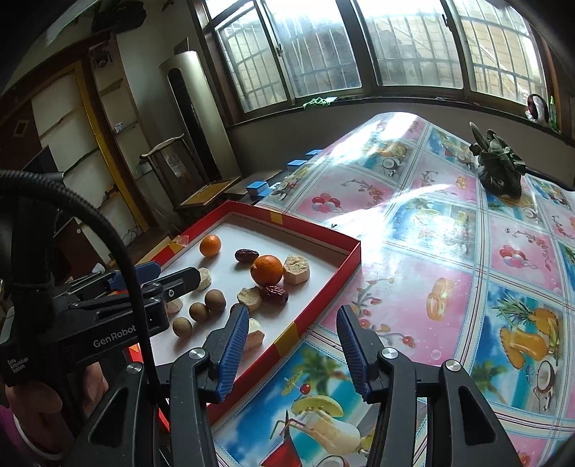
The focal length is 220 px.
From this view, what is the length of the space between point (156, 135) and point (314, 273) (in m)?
1.977

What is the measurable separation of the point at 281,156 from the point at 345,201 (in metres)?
1.505

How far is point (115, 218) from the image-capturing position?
151.3 centimetres

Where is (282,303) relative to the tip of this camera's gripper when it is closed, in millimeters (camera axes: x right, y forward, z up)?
(-8, 90, -12)

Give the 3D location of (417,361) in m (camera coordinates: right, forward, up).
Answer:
(0.105, 0.144, -0.086)

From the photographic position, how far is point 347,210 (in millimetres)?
335

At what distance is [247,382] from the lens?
0.519 feet

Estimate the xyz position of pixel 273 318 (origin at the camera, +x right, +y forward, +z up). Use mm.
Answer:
(-16, 214, -62)

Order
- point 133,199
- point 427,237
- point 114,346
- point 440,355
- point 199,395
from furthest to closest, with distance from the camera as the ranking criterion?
point 133,199
point 427,237
point 440,355
point 114,346
point 199,395

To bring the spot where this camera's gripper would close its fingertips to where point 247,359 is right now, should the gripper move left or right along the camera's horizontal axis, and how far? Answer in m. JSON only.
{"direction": "left", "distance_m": 0.040}

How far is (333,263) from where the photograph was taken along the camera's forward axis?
0.822ft

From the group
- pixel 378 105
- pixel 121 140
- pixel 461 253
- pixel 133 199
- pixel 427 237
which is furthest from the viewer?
pixel 133 199

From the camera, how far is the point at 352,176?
1.196 ft

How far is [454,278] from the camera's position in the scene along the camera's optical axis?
0.615 feet

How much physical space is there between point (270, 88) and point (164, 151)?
3.483ft

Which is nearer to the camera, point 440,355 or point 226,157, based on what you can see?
point 440,355

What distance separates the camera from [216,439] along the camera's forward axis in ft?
0.431

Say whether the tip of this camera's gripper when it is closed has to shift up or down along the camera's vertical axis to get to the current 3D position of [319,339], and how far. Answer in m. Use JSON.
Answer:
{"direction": "down", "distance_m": 0.039}

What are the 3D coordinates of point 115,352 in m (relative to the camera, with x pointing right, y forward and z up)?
(-0.093, 0.083, -0.052)

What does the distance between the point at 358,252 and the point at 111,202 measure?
2.072 metres

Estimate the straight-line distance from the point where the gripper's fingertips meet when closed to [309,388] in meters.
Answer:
0.077

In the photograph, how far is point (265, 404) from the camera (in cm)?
15.3

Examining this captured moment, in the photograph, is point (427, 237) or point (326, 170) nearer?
point (427, 237)

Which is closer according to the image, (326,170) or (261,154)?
(326,170)

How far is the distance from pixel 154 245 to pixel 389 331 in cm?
179.2

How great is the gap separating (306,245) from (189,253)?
0.196 m

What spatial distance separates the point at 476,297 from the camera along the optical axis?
0.161 m
